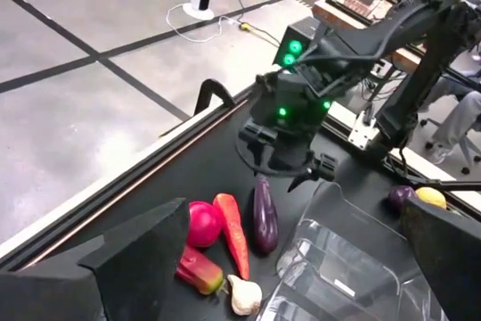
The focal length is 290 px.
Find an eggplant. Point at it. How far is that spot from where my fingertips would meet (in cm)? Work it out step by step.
Where the fingertips would meet: pixel (299, 213), depth ≈ 11.0 cm
Eggplant: pixel (265, 221), depth ≈ 49.8 cm
Ahead = object depth − fingertip depth = 49.8 − 11.0 = 38.8 cm
Right of the fingertips ≈ -2.2 cm
Down from the fingertips ≈ 8.2 cm
Total distance = √(ahead² + right² + down²) = √(38.8² + (-2.2)² + 8.2²) = 39.7 cm
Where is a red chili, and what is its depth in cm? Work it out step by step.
Pixel: (224, 201)
Edge pixels: (221, 194), (249, 273)
Size in pixels = √((249 − 221)² + (273 − 194)²) = 84 px
Physical size ≈ 13.6 cm
Distance from the camera = focal length × physical size / size in pixels = 290 × 13.6 / 84 = 47.0 cm
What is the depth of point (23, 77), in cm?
162.9
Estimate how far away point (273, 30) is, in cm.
330.6
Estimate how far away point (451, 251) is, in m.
0.082
